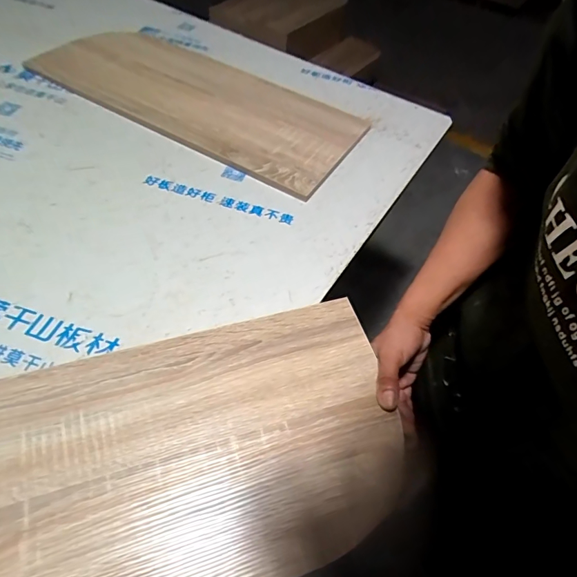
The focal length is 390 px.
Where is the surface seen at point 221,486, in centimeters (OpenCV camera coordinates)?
(-5.8, 17.3, 33.8)

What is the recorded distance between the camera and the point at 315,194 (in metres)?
0.582

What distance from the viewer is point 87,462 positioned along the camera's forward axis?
1.112 feet

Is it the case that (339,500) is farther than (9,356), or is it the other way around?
(9,356)

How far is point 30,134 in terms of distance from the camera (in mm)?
595

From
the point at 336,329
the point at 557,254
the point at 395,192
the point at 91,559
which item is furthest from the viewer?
the point at 395,192

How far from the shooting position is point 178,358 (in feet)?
1.319

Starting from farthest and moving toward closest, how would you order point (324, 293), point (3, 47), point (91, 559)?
point (3, 47)
point (324, 293)
point (91, 559)

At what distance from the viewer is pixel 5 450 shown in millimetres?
341

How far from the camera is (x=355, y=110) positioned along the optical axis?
0.735 m

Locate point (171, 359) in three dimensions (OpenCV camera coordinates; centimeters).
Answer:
(-12.1, 7.3, 40.1)

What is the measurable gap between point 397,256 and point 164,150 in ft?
4.694

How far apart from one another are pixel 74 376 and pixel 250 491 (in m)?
0.203

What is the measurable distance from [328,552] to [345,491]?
0.048 meters

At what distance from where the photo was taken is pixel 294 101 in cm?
72.6

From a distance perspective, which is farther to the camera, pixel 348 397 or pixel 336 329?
pixel 336 329

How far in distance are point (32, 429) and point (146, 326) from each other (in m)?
0.140

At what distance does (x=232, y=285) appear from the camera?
477mm

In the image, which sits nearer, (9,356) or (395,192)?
(9,356)

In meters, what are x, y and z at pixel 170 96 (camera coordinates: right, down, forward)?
(-0.202, -0.328, 0.665)

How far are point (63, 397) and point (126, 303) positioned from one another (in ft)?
0.399

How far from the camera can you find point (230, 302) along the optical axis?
46.2cm

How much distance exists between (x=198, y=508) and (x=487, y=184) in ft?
1.325
